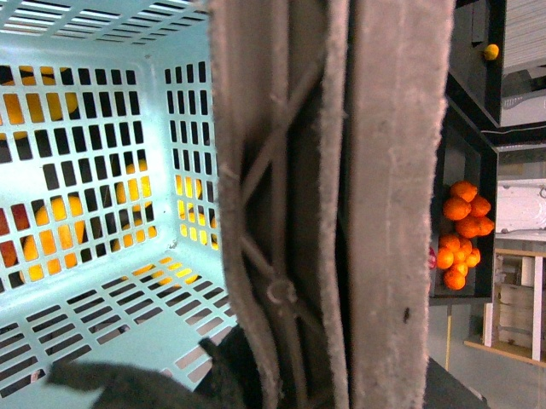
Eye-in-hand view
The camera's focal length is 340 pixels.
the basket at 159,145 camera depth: 333mm
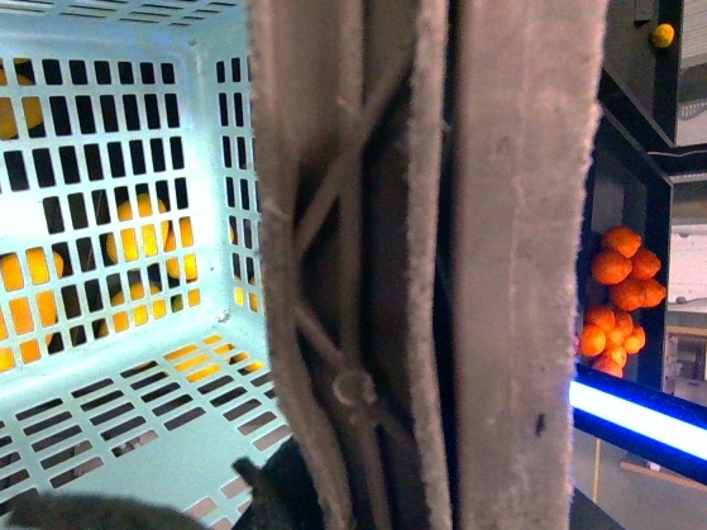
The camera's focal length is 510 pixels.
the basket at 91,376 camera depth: 314mm
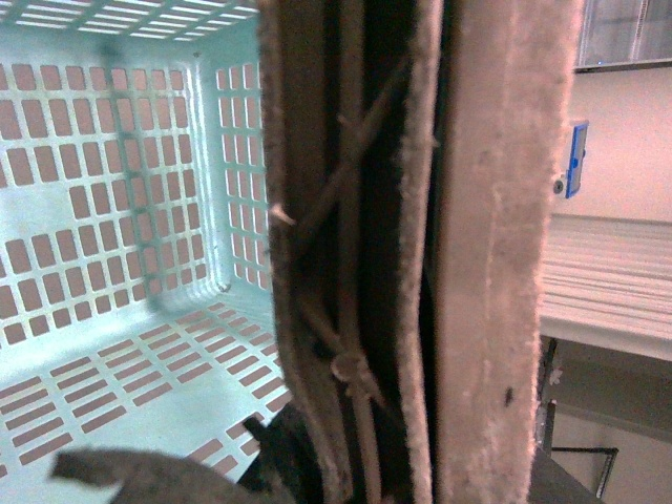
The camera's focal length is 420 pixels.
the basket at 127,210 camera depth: 302mm
